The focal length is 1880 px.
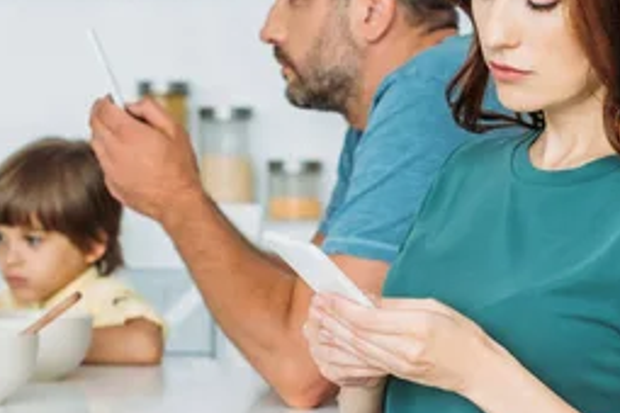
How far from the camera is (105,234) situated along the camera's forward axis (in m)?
2.58

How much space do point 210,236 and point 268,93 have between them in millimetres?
1972

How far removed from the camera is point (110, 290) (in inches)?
90.6

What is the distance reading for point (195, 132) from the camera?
3.84 metres

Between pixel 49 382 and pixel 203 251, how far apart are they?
22 cm

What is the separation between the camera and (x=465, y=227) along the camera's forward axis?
1.53 metres

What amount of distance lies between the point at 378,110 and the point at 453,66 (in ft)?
0.30

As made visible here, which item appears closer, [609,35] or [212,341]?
[609,35]

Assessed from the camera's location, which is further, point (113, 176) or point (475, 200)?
point (113, 176)

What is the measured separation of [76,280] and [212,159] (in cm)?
123

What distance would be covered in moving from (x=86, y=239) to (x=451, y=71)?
0.78 meters

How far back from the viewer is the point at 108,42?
12.8ft

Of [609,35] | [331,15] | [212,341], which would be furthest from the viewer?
[212,341]

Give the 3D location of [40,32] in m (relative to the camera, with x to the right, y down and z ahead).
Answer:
(-0.56, -0.36, 3.90)

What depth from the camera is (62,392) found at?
6.18ft

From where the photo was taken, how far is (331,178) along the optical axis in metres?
3.84

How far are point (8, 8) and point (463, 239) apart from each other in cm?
253

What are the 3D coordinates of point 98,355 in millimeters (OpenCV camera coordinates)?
(-243, 172, 2161)

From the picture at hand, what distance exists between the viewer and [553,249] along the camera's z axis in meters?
1.44

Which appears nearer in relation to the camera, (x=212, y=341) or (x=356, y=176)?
(x=356, y=176)

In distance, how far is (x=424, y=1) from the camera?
2.24m

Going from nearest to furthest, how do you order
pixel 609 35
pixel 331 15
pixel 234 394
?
pixel 609 35, pixel 234 394, pixel 331 15

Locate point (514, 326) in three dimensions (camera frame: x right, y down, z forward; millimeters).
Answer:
(154, 91, 1423)
